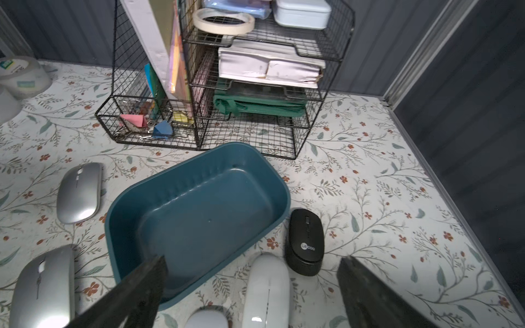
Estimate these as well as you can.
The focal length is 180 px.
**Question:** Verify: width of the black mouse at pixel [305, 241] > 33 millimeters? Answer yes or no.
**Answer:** Yes

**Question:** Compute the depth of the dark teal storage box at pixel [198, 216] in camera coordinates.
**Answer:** 324 millimeters

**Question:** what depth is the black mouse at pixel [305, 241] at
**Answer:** 291 millimeters

